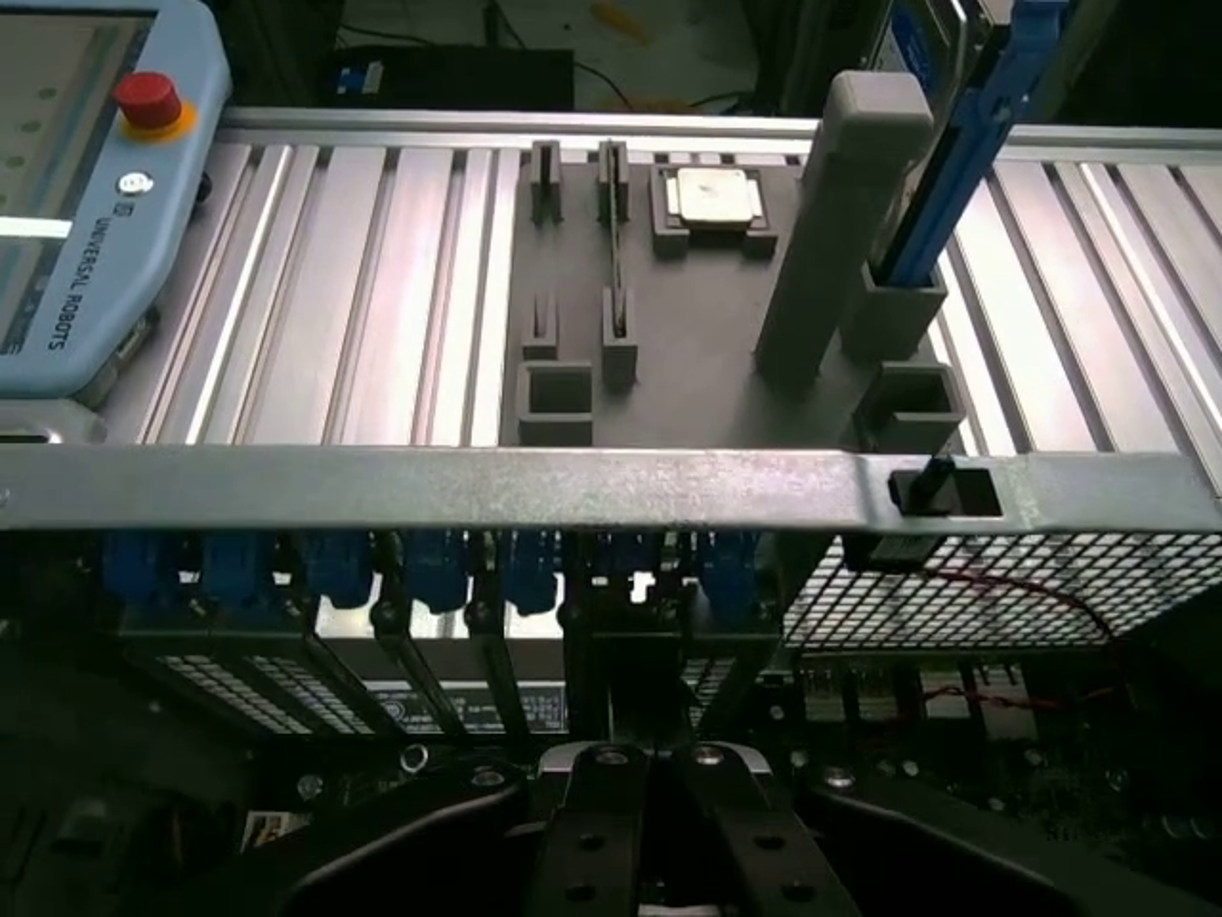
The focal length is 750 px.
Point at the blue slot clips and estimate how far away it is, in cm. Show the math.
Location: (413, 572)
Opposite edges: (405, 572), (466, 572)
Apparent size = 466 - 405 = 61 px
Physical size ≈ 1.2 cm
Depth = focal length × physical size / apparent size = 750 × 1.2 / 61 = 14.8 cm
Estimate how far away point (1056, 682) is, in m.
0.259
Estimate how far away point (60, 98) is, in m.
0.416
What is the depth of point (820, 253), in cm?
28.9
